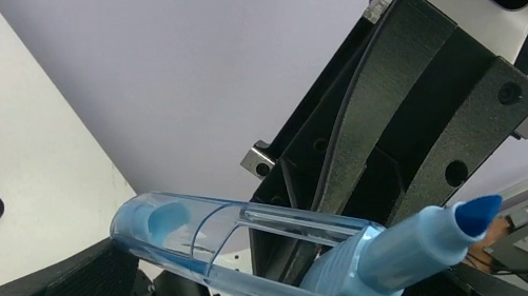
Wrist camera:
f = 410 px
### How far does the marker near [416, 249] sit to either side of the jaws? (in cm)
Maybe 3.2 centimetres to the right.

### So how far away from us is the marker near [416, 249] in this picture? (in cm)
It's roughly 7.2 centimetres from the lens.

